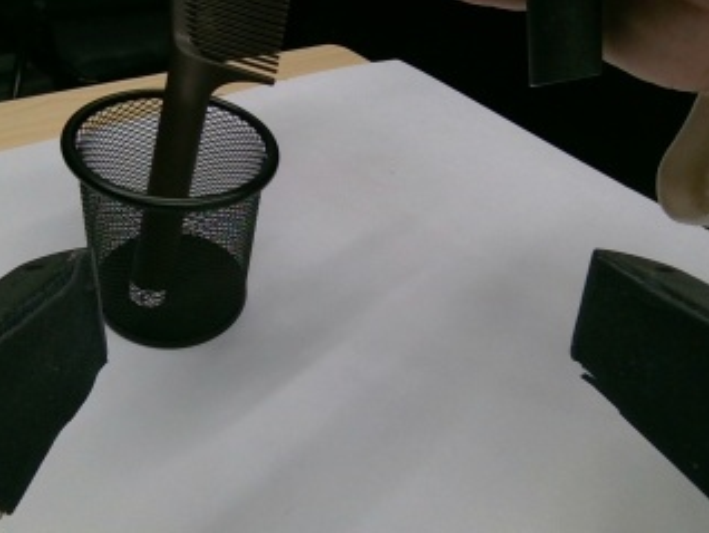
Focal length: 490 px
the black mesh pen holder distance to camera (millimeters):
221
